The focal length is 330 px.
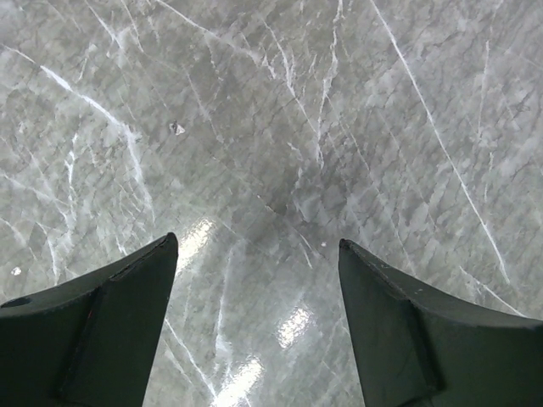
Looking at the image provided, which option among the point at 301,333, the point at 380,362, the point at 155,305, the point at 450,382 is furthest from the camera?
the point at 301,333

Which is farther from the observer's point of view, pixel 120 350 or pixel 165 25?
pixel 165 25

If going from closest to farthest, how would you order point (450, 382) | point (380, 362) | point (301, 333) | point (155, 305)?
1. point (450, 382)
2. point (380, 362)
3. point (155, 305)
4. point (301, 333)

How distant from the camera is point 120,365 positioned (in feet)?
0.313

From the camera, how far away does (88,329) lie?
7.9 centimetres

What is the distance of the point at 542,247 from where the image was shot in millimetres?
303

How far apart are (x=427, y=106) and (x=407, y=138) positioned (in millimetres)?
36

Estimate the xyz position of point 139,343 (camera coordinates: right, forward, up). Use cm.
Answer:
(-4.3, 10.9, -4.6)

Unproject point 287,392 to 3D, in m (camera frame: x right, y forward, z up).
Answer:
(0.014, 0.281, -0.159)

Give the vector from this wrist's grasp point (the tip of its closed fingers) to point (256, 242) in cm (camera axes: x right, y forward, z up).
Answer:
(-0.6, 13.6, -1.4)

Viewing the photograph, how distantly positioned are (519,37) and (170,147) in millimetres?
341

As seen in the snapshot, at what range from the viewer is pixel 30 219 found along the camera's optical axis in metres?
0.273

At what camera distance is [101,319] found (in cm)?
8.4

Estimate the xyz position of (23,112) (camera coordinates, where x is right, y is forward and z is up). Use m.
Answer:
(-0.208, 0.277, 0.079)

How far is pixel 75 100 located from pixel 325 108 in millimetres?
215

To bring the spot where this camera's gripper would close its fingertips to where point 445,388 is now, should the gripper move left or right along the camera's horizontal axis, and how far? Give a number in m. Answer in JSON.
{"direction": "right", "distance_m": 0.041}

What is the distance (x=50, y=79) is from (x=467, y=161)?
37.5 centimetres

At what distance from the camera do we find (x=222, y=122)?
28.8 cm

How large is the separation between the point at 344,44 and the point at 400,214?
0.162 meters

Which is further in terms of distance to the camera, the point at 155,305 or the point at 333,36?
the point at 333,36

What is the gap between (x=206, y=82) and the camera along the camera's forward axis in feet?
0.949

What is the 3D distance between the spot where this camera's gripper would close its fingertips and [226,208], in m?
0.140

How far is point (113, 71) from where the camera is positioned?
284mm

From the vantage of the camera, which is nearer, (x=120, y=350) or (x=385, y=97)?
(x=120, y=350)

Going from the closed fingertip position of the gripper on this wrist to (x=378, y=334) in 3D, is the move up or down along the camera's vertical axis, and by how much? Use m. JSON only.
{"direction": "down", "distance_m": 0.019}

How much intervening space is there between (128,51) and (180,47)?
45mm

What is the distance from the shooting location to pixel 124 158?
28.1 centimetres
